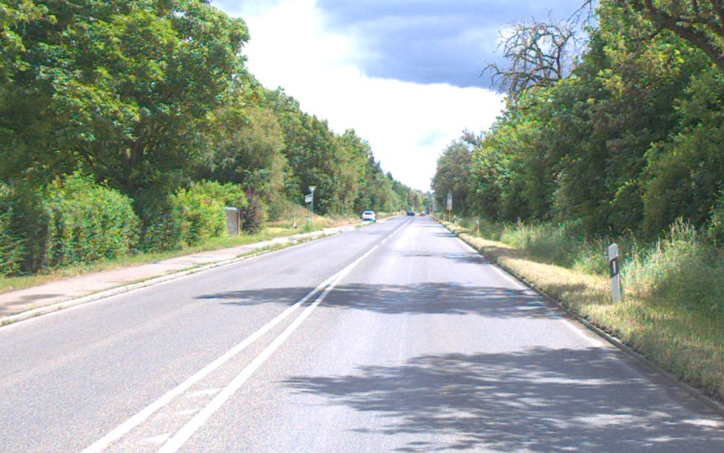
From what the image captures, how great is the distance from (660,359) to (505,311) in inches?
285

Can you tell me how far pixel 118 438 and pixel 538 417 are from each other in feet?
10.3

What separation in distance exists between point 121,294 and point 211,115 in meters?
26.7

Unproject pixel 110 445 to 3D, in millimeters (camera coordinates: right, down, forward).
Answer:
(-1673, 1386, 8119)

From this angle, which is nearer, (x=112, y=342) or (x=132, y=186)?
(x=112, y=342)

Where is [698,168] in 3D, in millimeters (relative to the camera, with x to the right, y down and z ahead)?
(8301, -1366, 29090)

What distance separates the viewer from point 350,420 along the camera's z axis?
29.7ft

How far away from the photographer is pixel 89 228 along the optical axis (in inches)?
1432

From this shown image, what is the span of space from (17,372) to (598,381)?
19.4 ft

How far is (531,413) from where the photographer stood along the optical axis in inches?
367

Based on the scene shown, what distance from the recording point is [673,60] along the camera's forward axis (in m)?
35.3

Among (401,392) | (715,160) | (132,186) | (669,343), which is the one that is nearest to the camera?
(401,392)

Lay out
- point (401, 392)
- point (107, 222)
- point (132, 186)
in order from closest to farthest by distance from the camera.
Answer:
point (401, 392) → point (107, 222) → point (132, 186)

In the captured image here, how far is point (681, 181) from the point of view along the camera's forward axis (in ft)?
96.4

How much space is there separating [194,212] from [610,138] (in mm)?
21044

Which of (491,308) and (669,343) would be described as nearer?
(669,343)

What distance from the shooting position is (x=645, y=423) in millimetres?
8910

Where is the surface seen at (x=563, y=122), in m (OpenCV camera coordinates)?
(6.52, -3.19, 38.34)

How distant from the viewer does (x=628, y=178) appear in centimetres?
3438

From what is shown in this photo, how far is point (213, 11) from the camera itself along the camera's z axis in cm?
4358

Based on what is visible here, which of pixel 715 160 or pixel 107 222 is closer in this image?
pixel 715 160

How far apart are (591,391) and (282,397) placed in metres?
2.76

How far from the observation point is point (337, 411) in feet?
31.5
